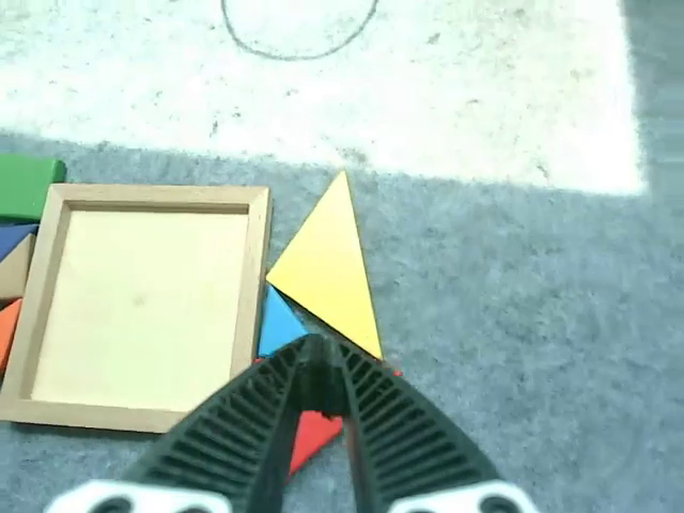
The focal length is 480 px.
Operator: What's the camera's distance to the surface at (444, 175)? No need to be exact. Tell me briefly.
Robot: The surface at (444, 175) has a depth from the camera of 10 in.
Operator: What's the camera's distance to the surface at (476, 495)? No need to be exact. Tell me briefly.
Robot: The surface at (476, 495) has a depth from the camera of 3 in.
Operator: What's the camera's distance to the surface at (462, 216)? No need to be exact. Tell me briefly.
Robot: The surface at (462, 216) has a depth from the camera of 9 in.
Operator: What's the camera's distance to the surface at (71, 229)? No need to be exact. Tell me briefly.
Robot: The surface at (71, 229) has a depth from the camera of 10 in.
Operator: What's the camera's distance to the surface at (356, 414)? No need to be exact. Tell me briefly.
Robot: The surface at (356, 414) has a depth from the camera of 4 in.
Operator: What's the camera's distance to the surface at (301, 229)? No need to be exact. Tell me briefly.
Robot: The surface at (301, 229) has a depth from the camera of 9 in.
